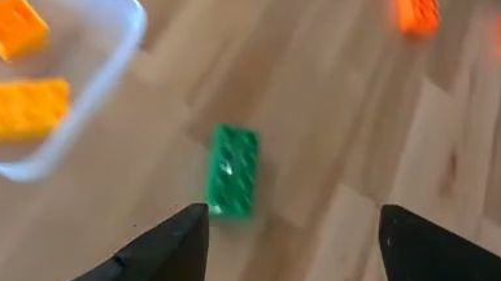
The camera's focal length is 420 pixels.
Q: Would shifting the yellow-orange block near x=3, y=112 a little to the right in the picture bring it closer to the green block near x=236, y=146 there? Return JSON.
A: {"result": "yes"}
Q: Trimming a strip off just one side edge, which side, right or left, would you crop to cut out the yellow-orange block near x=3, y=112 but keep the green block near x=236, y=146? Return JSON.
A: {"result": "left"}
